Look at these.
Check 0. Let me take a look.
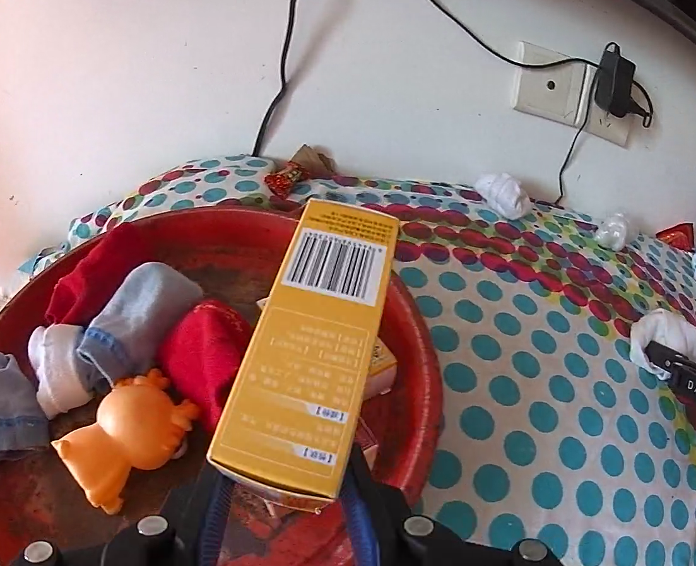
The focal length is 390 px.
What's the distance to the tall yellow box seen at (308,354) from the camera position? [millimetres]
Around 85 millimetres.

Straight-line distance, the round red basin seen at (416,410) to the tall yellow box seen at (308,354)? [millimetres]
Roughly 133 millimetres in a straight line.

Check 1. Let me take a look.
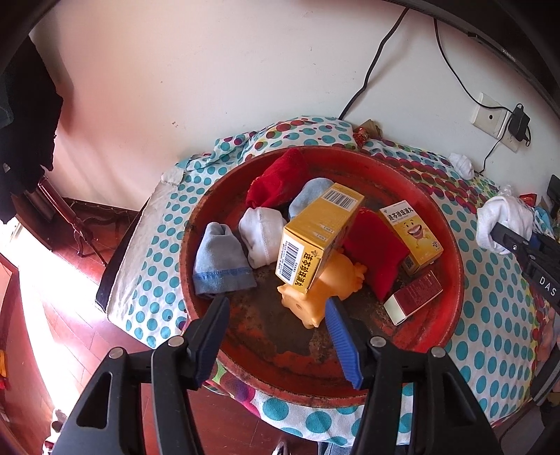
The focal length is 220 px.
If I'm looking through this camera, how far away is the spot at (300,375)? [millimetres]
I'd say 172 millimetres.

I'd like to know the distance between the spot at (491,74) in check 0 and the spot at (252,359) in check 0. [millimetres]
That's roughly 426 millimetres.

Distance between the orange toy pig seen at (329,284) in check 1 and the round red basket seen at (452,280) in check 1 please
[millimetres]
About 157 millimetres apart.

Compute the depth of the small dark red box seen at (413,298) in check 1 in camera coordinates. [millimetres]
About 176 millimetres.

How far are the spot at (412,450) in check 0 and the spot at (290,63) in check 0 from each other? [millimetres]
Estimated: 392 millimetres.

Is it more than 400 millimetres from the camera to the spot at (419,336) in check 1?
no

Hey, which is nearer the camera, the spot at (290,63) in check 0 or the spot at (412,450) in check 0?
Pretty sure it's the spot at (412,450) in check 0.

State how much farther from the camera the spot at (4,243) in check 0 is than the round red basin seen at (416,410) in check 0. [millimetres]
Roughly 329 millimetres.

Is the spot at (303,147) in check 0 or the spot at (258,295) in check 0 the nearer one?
The spot at (258,295) in check 0 is closer to the camera.

